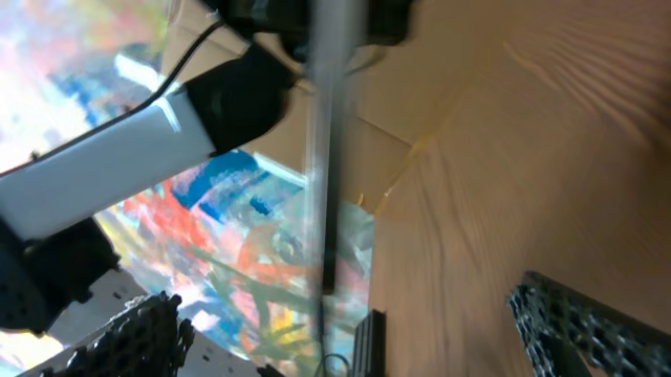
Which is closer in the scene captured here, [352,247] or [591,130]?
[591,130]

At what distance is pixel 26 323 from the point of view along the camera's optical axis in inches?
10.66

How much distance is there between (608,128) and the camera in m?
0.296

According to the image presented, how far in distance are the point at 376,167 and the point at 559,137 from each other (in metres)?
0.488

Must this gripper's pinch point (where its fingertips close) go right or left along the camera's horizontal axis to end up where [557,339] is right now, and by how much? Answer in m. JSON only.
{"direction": "right", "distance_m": 0.046}

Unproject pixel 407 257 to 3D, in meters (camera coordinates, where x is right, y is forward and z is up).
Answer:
(0.124, 0.566, -0.117)

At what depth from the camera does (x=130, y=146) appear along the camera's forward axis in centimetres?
25.1

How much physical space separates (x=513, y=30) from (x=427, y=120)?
0.230 metres

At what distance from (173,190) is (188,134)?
776mm

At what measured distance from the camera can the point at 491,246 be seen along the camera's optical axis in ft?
1.224

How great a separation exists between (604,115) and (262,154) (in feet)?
2.194

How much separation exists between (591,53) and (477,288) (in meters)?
0.282

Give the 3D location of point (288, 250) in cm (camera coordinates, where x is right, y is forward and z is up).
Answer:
(-12.7, 99.1, -18.6)

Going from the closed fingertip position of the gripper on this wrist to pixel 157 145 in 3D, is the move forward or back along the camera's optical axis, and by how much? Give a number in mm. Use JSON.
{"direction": "forward", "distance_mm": 156}

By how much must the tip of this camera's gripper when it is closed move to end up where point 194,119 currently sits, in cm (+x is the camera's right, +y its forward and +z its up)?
(-9.9, 14.8, 8.3)

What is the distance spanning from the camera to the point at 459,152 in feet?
1.852

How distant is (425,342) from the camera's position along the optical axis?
15.88 inches

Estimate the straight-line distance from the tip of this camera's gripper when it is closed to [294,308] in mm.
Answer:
1061

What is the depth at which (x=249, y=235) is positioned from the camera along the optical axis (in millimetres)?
982

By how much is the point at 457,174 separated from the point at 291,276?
2.166ft

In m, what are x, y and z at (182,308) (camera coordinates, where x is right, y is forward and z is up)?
(-0.506, 1.146, -0.412)

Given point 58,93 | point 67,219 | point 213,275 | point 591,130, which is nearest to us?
point 67,219

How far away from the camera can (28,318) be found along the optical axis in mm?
271

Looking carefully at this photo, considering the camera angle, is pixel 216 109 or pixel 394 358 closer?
pixel 216 109

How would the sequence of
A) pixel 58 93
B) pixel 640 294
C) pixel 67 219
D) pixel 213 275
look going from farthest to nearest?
pixel 213 275, pixel 58 93, pixel 67 219, pixel 640 294

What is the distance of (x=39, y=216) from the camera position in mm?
262

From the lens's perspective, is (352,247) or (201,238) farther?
(201,238)
